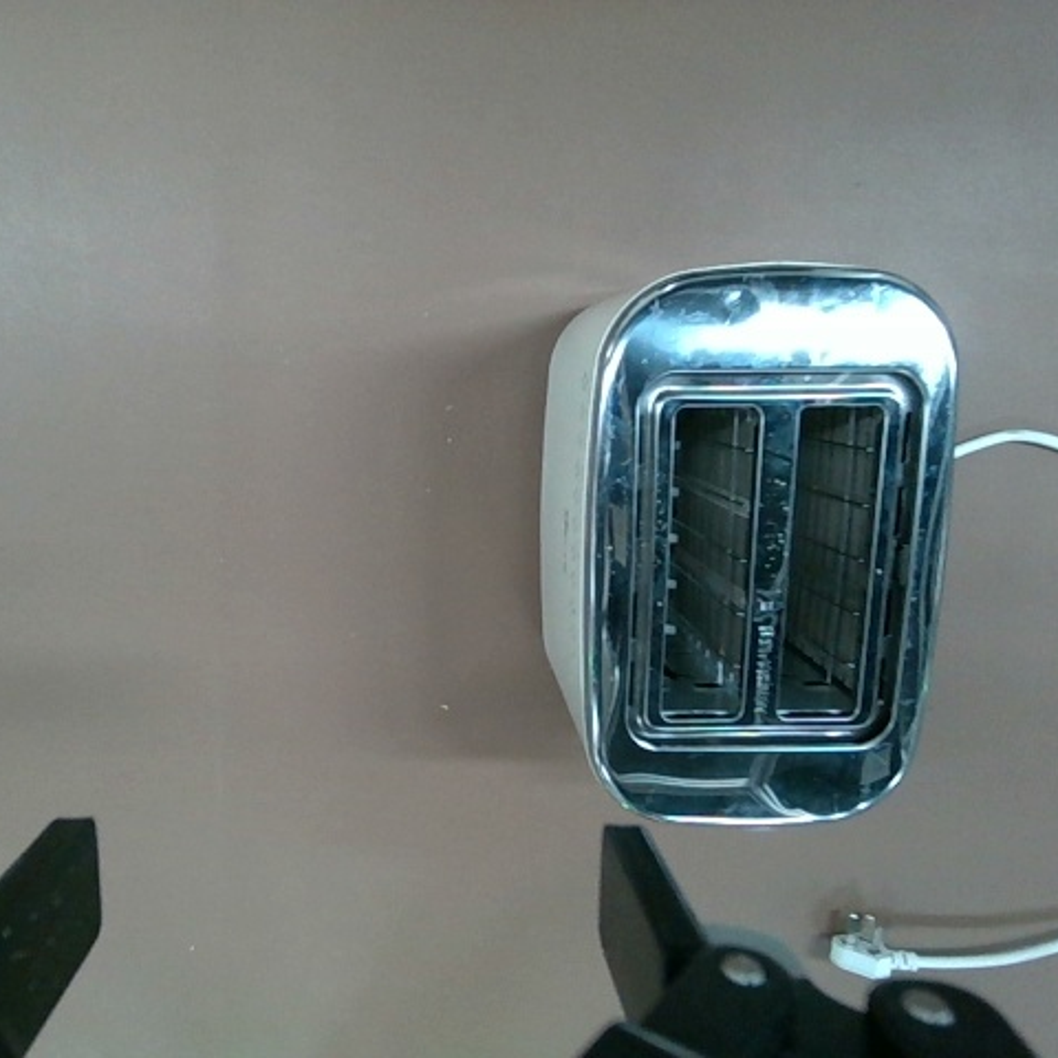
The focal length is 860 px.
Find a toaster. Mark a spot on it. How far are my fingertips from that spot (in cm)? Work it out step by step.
Where the fingertips would meet: pixel (357, 842), depth ~ 16.4 cm
Toaster: pixel (752, 417), depth ~ 36.4 cm
Forward = object depth - fingertip depth = 36.4 - 16.4 = 20.0 cm
Right of the fingertips ~ 15.6 cm
Down from the fingertips ~ -10.9 cm
Total distance = sqrt(forward**2 + right**2 + down**2) = sqrt(20.0**2 + 15.6**2 + (-10.9)**2) = 27.6 cm
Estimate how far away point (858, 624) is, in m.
0.377
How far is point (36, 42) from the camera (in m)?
0.497
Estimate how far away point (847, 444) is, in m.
0.381
